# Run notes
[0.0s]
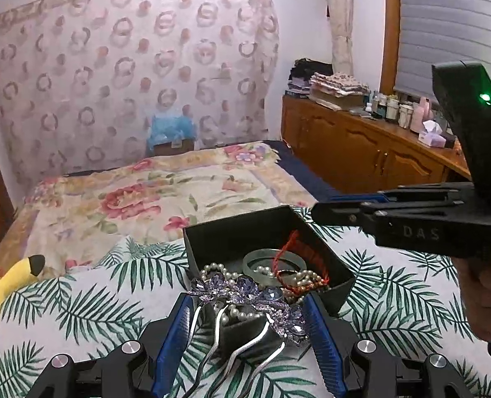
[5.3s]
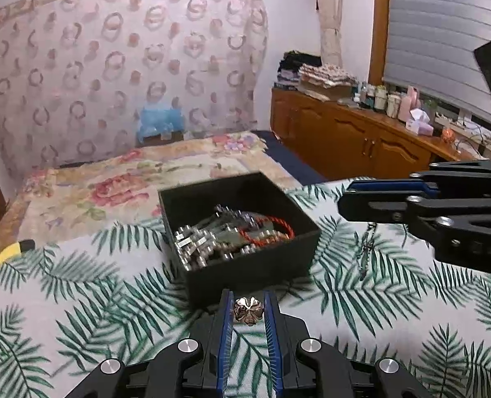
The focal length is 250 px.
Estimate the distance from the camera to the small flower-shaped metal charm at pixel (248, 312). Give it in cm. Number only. 11.9
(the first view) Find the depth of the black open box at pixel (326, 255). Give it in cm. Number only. 24.3
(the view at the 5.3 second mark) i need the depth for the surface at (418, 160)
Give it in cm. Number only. 106.3
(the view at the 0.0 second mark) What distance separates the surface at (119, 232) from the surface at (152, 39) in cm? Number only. 152.3
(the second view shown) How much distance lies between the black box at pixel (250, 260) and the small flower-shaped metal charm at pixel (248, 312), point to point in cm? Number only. 8.1
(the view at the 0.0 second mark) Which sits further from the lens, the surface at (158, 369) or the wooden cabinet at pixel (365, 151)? wooden cabinet at pixel (365, 151)
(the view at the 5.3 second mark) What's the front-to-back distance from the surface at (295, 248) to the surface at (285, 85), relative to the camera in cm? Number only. 181.3
